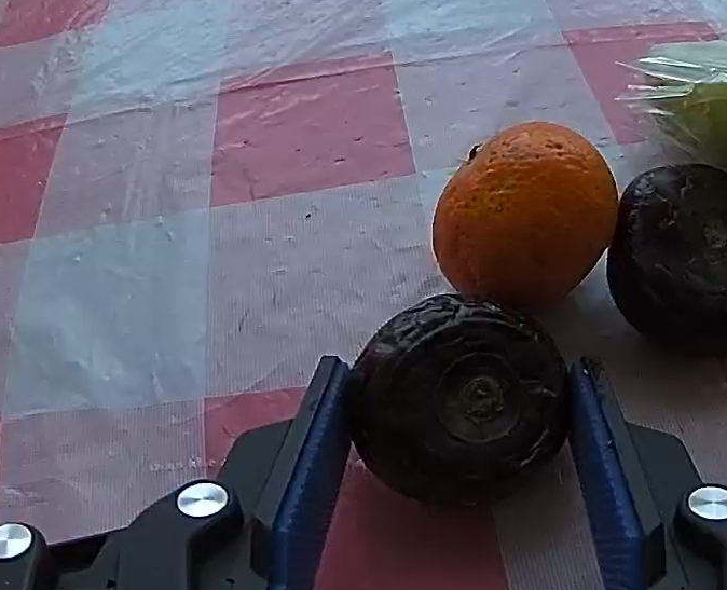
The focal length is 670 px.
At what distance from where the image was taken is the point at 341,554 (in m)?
0.124

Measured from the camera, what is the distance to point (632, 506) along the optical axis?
0.252ft

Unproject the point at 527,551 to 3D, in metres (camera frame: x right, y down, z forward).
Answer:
(0.030, 0.050, 0.120)

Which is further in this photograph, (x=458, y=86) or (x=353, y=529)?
(x=458, y=86)

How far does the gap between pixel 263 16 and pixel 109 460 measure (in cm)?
16.3

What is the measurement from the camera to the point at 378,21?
0.708ft

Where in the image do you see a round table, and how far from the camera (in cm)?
(354, 16), 21.9 cm

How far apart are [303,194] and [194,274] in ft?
0.118

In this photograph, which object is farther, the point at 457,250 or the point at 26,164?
the point at 26,164

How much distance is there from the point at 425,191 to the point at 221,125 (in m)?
0.069

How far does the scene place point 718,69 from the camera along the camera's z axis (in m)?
0.127

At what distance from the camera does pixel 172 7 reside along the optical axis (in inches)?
9.42

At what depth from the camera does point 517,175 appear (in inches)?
4.77

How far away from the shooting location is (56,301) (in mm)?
167

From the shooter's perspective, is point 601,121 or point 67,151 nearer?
point 601,121

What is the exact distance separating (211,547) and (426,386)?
0.159 ft

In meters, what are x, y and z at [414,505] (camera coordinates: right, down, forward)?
(0.009, 0.042, 0.128)

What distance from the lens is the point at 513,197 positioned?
0.122 metres
